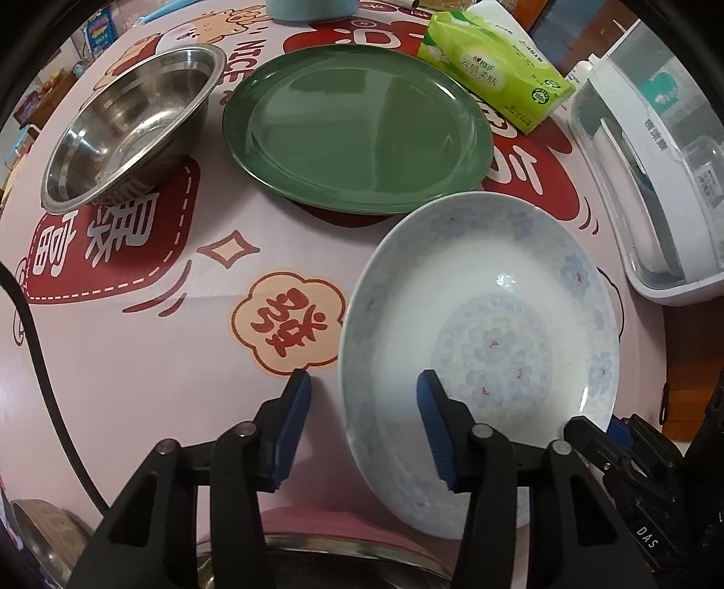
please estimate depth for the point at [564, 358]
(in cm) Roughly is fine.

14 centimeters

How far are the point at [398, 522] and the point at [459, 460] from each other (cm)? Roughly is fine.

9 centimeters

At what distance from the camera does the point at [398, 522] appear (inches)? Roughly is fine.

5 inches

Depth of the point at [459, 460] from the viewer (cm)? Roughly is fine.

7 centimeters

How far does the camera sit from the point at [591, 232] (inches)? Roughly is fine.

7 inches

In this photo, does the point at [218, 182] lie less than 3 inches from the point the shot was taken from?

no

